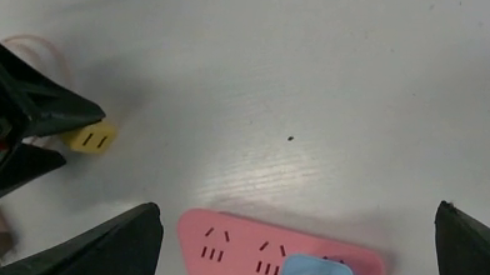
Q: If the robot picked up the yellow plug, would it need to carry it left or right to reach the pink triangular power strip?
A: right
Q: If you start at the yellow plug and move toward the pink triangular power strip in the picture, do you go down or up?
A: down
